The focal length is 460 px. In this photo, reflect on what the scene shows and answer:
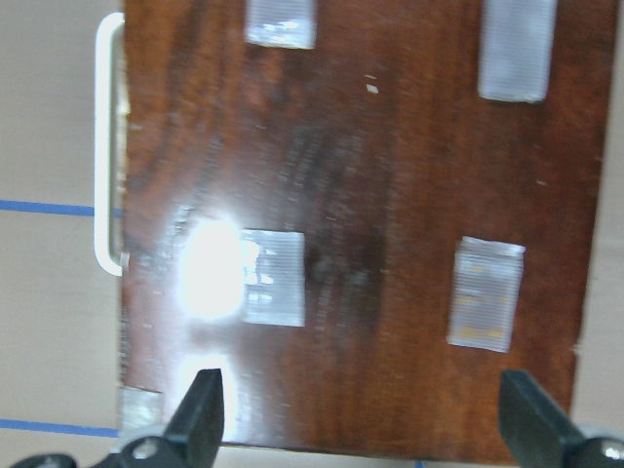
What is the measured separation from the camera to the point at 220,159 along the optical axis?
242 mm

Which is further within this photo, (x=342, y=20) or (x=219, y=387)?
(x=342, y=20)

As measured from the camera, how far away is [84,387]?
485 millimetres

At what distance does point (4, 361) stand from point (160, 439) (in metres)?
0.49

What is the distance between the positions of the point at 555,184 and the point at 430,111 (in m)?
0.08

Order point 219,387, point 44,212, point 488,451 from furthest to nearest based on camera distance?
point 44,212
point 488,451
point 219,387

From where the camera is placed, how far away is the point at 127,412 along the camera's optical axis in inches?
10.22

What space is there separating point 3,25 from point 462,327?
0.50m

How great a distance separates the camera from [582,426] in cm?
48.1

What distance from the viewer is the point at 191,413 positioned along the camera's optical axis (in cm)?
11.2

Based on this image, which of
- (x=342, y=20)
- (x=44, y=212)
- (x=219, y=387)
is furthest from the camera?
(x=44, y=212)

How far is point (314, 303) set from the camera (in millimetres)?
250

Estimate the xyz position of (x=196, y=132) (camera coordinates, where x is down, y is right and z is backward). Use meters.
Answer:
(-0.053, -0.065, -0.240)

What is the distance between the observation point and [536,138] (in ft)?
0.79

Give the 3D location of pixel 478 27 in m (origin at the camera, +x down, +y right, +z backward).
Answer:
(-0.105, 0.081, -0.233)

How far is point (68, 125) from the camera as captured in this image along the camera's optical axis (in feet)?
1.48

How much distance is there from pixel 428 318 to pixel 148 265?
0.512ft

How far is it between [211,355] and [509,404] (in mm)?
169

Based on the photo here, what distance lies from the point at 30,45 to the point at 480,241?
0.46 m

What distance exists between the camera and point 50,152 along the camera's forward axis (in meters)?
0.45

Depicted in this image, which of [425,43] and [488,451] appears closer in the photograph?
[425,43]

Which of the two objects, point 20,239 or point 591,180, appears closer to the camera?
point 591,180

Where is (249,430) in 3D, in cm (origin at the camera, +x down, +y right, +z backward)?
(11.3, -4.1, -26.0)
